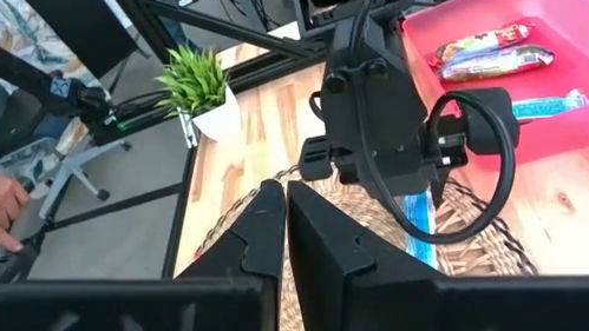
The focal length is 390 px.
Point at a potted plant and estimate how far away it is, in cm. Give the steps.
Position in the image: (201, 100)
Opposite edges: (196, 54), (200, 130)
Span in pixels = √((200 - 196)² + (130 - 54)²) = 76 px
True span ≈ 12.4 cm
Depth = focal length × true span / span in pixels = 390 × 12.4 / 76 = 63.6 cm
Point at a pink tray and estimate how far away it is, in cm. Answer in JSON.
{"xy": [581, 30], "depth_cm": 44.8}
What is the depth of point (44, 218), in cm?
224.0
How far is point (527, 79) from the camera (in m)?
0.461
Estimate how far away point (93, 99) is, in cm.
76.5
